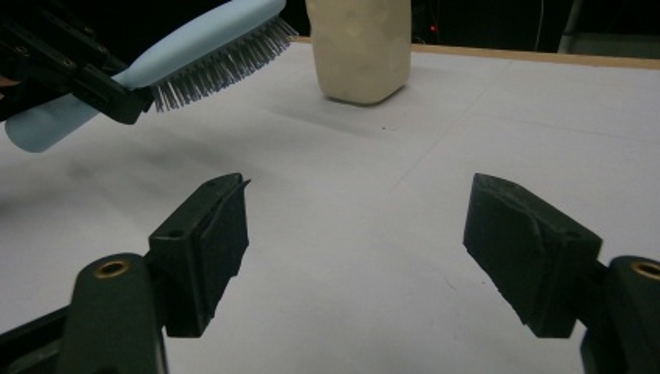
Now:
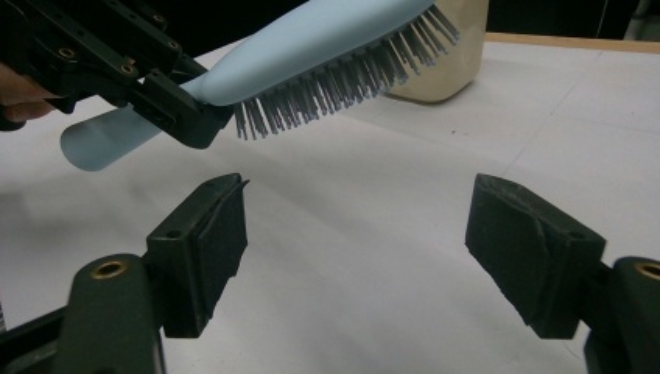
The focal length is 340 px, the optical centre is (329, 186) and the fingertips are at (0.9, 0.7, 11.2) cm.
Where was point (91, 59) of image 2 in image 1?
[39, 55]
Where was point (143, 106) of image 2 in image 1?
[82, 91]
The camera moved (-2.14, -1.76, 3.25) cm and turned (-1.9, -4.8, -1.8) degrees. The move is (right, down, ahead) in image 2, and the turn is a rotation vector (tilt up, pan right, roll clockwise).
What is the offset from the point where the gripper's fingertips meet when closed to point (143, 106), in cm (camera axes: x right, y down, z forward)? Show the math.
In image 1: (82, 91)
Lens distortion: too large to triangulate
Estimated depth ≈ 16.2 cm
Right of the camera = (x − centre x) × depth ÷ focal length = (143 − 329) × 16.2 ÷ 340 = -8.9 cm
Down from the camera = (y − centre y) × depth ÷ focal length = (106 − 186) × 16.2 ÷ 340 = -3.8 cm
Offset = (right, down, depth) − fingertips = (-8.9, -3.8, 16.2) − (0.9, 0.7, 11.2) = (-9.8, -4.5, 5.0) cm
If I closed now, would that point be between the fingertips? no
